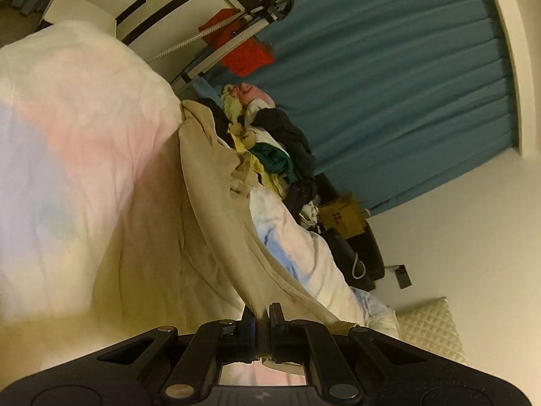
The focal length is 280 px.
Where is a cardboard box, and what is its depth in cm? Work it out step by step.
Pixel: (342, 214)
Edges: (334, 200), (351, 236)
Apparent size = sqrt((351 - 334)^2 + (236 - 200)^2) = 40 px
Real size: about 28.5 cm
Distance = focal length * real size / apparent size = 280 * 28.5 / 40 = 199.5 cm
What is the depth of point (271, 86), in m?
1.471
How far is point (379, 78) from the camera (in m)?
1.390
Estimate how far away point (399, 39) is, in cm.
118.1
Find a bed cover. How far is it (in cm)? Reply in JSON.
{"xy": [67, 122], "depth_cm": 30.4}
